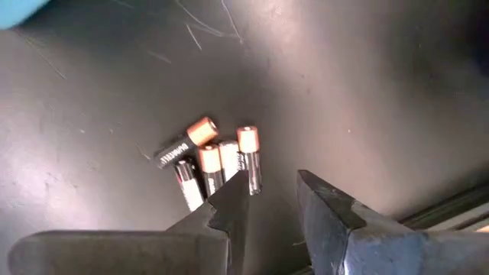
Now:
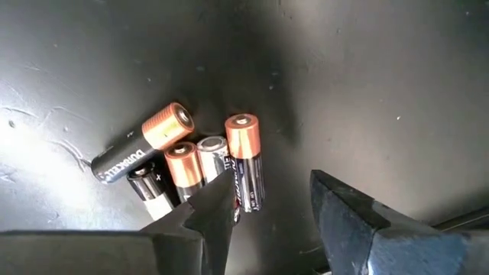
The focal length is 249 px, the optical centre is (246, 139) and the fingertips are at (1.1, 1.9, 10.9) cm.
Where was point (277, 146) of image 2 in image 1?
[270, 146]
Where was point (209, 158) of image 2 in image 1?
[227, 153]
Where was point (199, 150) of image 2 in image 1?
[220, 147]
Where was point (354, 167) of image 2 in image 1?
[323, 165]
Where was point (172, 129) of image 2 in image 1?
[205, 131]
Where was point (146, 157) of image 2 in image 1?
[188, 150]
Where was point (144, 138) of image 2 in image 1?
[189, 137]
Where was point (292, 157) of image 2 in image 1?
[279, 155]
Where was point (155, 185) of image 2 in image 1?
[190, 171]
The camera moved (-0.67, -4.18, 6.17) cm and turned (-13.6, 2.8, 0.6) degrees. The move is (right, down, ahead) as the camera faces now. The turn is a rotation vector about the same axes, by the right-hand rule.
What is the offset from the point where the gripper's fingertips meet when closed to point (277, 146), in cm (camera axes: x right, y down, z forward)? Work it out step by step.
Match in image 1: (270, 146)
Lens distortion: small
Without the rotation = (270, 146) rotated by (13.6, -2.8, -0.6) degrees = (258, 86)
Parallax in y = 86 − 146 = -60 px
Pixels from centre = 86 − 139 = -53 px
Depth = (focal length × move down − pixels from centre × move ahead) / parallax = (249 × (-4.18) − (-53) × 6.17) / (-60) = (-1040.82 − (-327.01)) / (-60) = -713.81 / (-60) = 11.9 cm
Right of the camera = (x − centre x) × depth / focal length = (277 − 246) × 11.9 / 249 = 1.5 cm
Down from the camera = (y − centre y) × depth / focal length = (146 − 139) × 11.9 / 249 = 0.3 cm
Offset = (right, down, depth) − fingertips = (1.5, 0.3, 11.9) − (1.1, 1.9, 10.9) = (0.4, -1.6, 1.0) cm
Would closing now pinch that exact spot? maybe
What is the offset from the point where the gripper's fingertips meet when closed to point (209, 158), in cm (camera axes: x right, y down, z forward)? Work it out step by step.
Match in image 1: (227, 153)
Lens distortion: small
Without the rotation = (227, 153) rotated by (13.6, -2.8, -0.6) degrees = (214, 94)
Parallax in y = 94 − 158 = -64 px
Pixels from centre = 94 − 139 = -45 px
Depth = (focal length × move down − pixels from centre × move ahead) / parallax = (249 × (-4.18) − (-45) × 6.17) / (-64) = (-1040.82 − (-277.65)) / (-64) = -763.17 / (-64) = 11.9 cm
Right of the camera = (x − centre x) × depth / focal length = (209 − 246) × 11.9 / 249 = -1.8 cm
Down from the camera = (y − centre y) × depth / focal length = (158 − 139) × 11.9 / 249 = 0.9 cm
Offset = (right, down, depth) − fingertips = (-1.8, 0.9, 11.9) − (1.1, 1.9, 10.9) = (-2.9, -1.0, 1.0) cm
Would closing now pinch that exact spot? maybe
